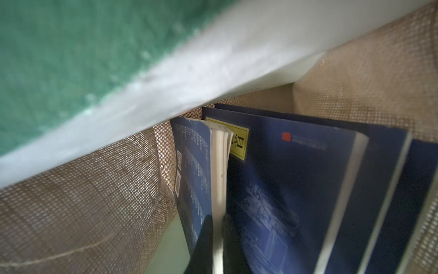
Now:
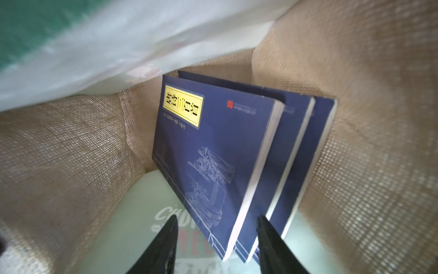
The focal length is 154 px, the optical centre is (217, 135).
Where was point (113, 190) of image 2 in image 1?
[147, 243]
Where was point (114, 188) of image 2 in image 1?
[148, 241]
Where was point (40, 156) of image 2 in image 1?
[84, 222]
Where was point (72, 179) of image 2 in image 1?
[110, 242]
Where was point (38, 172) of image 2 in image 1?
[80, 241]
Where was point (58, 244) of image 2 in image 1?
out of view
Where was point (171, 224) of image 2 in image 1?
on the gripper
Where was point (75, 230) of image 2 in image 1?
out of view
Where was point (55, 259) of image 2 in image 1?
out of view
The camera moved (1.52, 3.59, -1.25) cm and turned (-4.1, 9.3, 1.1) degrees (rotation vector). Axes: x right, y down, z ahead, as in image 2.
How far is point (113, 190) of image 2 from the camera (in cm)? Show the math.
Same point in image 1: (147, 243)
Lens distortion: small, but non-square pixels can throw off triangulation
Depth ≈ 15.3 cm
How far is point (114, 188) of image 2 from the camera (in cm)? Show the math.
Same point in image 1: (148, 241)
Lens distortion: small, but non-square pixels can throw off triangulation
Depth ≈ 15.4 cm
